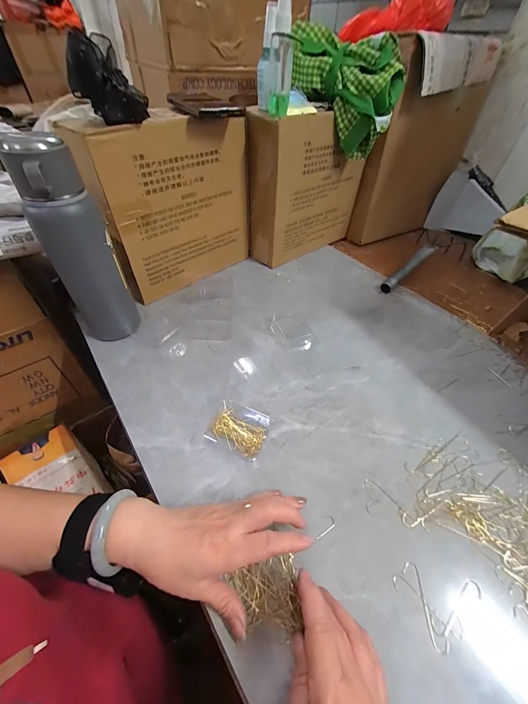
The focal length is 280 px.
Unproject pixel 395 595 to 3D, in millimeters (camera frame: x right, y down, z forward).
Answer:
(123, 228, 262)

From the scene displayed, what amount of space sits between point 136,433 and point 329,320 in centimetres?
37.8

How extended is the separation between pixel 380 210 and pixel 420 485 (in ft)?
2.204

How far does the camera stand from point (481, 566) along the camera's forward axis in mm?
281

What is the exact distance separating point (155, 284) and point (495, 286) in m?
0.770

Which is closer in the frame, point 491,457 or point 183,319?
point 491,457

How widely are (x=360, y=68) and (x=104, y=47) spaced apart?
0.404 meters

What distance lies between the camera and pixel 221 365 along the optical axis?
44.8cm

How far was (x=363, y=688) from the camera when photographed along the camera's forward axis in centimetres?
18.8

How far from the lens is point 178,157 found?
444 millimetres

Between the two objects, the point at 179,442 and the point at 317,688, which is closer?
the point at 317,688

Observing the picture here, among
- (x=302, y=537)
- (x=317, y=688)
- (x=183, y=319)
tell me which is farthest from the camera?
(x=183, y=319)

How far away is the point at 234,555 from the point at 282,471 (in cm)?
11.5

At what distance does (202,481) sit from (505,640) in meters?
0.313

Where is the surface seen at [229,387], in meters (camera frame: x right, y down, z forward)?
(-0.052, 0.053, 0.416)

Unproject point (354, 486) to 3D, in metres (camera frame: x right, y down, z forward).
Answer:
(0.106, 0.158, 0.328)

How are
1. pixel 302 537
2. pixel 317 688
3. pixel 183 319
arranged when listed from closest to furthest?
pixel 317 688 → pixel 302 537 → pixel 183 319

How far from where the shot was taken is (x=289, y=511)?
0.873 feet

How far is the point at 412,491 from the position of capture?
0.328 m

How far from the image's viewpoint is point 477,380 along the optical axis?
44.6 centimetres

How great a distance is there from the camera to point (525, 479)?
0.341 metres

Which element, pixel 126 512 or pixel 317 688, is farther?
pixel 126 512

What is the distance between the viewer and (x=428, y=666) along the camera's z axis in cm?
23.1
